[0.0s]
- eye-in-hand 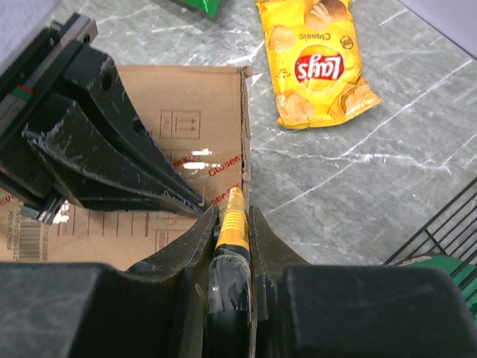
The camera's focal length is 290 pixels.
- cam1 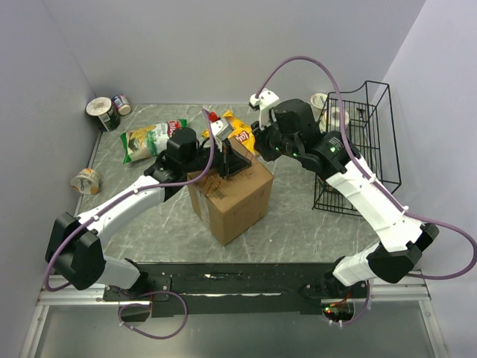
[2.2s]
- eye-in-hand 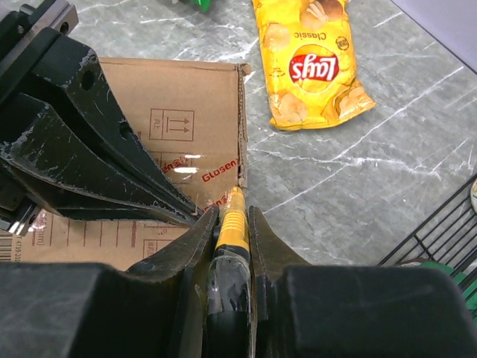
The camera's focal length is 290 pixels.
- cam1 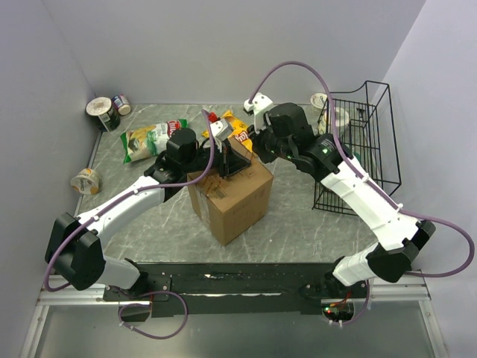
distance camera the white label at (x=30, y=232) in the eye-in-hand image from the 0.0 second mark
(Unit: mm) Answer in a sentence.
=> I'd say 207mm.
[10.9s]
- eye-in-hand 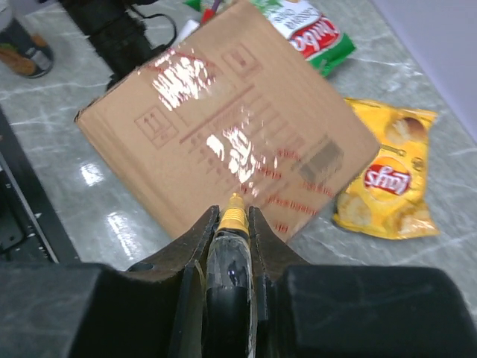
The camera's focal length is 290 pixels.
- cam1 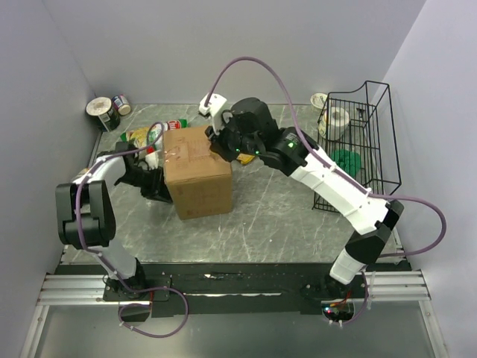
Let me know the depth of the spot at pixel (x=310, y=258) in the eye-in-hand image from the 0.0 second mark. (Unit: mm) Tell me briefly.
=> 472mm, roughly.
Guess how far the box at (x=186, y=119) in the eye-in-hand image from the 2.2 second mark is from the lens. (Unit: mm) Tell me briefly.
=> Somewhere near 203mm.
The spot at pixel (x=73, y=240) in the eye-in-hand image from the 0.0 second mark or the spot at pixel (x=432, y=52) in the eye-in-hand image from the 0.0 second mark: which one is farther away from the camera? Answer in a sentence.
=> The farther one is the spot at pixel (x=432, y=52) in the eye-in-hand image from the 0.0 second mark.
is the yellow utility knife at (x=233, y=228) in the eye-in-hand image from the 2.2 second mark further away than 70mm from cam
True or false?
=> true
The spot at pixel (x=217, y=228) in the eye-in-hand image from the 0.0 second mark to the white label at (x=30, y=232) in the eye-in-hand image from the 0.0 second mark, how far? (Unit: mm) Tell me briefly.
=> Just about 171mm.
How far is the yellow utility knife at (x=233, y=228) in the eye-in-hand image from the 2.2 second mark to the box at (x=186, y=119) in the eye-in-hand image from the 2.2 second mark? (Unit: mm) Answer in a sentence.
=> The distance is about 116mm.
